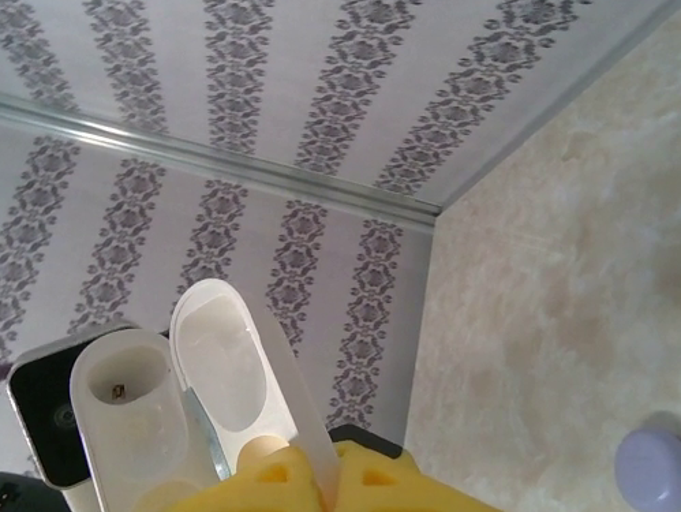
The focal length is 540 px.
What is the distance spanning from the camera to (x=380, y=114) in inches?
27.20

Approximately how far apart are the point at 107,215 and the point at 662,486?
78.3 cm

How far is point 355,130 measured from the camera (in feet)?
2.42

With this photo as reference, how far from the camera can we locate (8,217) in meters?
0.80

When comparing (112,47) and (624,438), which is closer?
(624,438)

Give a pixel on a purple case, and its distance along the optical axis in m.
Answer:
(655, 470), 0.300 m

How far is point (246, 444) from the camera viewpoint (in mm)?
97

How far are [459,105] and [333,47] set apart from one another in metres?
0.16

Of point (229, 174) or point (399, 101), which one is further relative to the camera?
point (229, 174)

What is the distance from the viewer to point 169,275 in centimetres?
82.4

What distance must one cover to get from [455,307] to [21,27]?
2.106 feet

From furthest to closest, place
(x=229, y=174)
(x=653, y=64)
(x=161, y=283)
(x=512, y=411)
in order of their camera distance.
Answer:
1. (x=229, y=174)
2. (x=161, y=283)
3. (x=512, y=411)
4. (x=653, y=64)

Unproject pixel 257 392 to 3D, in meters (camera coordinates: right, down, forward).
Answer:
(-0.015, 0.025, 0.097)

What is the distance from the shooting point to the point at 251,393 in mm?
99

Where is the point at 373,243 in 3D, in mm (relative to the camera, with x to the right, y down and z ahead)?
(55, -20, 908)

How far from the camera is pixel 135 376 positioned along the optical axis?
13.6cm

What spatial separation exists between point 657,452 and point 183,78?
645mm

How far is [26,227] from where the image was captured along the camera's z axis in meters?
0.80
